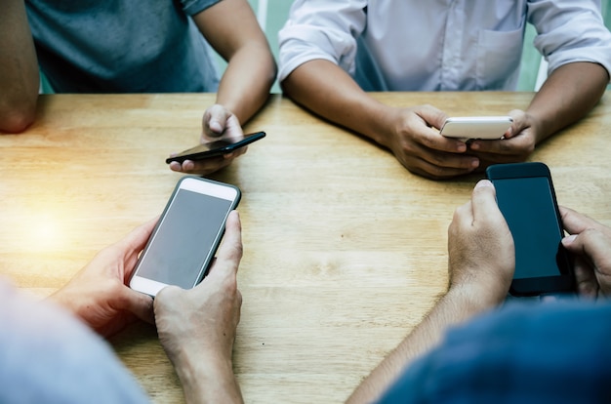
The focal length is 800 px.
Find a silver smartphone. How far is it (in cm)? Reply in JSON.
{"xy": [185, 235], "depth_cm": 78.3}
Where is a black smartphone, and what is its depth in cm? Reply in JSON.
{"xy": [533, 228], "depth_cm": 78.0}
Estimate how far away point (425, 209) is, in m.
0.862
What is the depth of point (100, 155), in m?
0.930
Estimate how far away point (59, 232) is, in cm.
84.1
